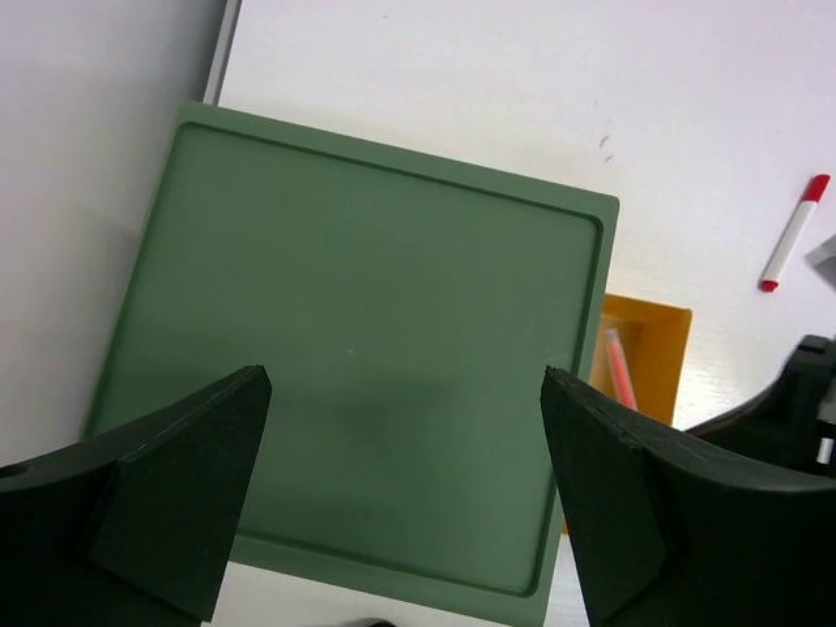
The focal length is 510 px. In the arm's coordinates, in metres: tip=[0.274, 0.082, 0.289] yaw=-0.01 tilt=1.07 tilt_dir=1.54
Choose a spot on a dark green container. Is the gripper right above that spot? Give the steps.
Dark green container: pixel (353, 367)
Spot straight below the gripper: (401, 389)
Error right in the picture ≈ -0.020 m
Error up in the picture ≈ 0.010 m
Picture right, in the arm's axes = (cos(yaw), sin(yaw)) = (cos(-0.01), sin(-0.01)) = (1.000, -0.010)
Picture up, in the arm's axes = (-sin(yaw), cos(yaw)) = (0.010, 1.000)
Move = error right × picture right + error up × picture up = -0.020 × (1.000, -0.010) + 0.010 × (0.010, 1.000) = (-0.020, 0.010) m
Target = tip + move = (0.274, 0.082) + (-0.020, 0.010) = (0.254, 0.092) m
Distance to move = √((-0.020)² + 0.010²) = 0.022 m
Lined up (within 0.02 m)? 0.022 ≥ 0.02, so no
